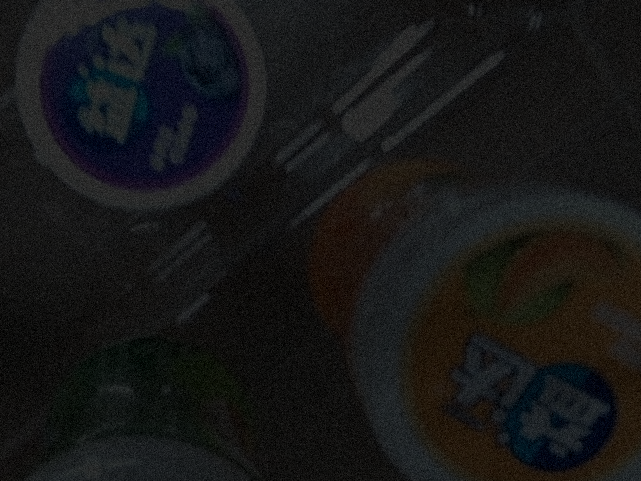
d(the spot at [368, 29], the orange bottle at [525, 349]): 24.1 cm
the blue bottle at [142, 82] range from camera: 17.7 cm
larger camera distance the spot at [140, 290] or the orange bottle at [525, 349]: The spot at [140, 290]
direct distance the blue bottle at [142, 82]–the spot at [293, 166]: 17.9 cm
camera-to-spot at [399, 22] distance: 35.1 cm
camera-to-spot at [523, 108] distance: 36.6 cm
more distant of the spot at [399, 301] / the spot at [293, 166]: The spot at [293, 166]
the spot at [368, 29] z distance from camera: 35.0 cm
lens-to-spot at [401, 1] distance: 35.0 cm
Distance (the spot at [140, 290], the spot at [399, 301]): 24.0 cm
